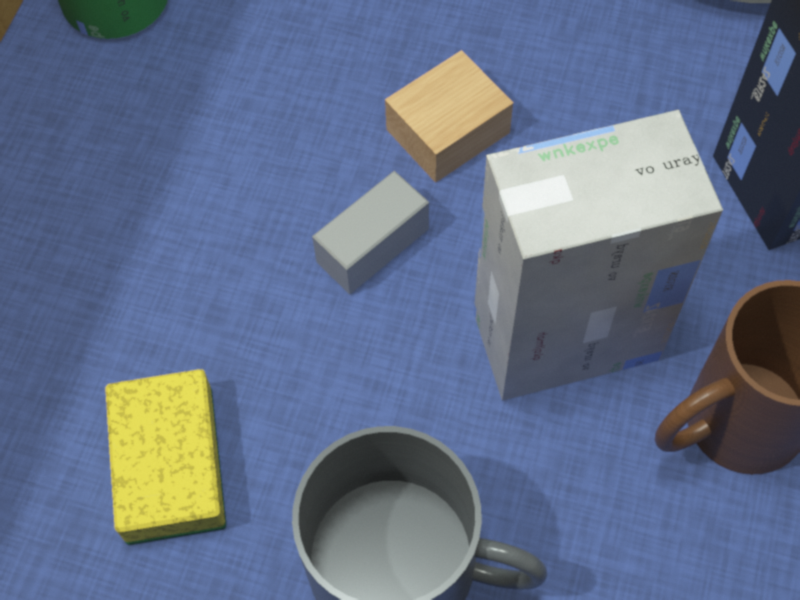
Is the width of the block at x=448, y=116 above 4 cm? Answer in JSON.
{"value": true}

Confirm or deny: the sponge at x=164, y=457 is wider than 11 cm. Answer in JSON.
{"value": false}

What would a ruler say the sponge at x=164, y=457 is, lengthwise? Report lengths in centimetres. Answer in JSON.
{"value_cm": 8.9}

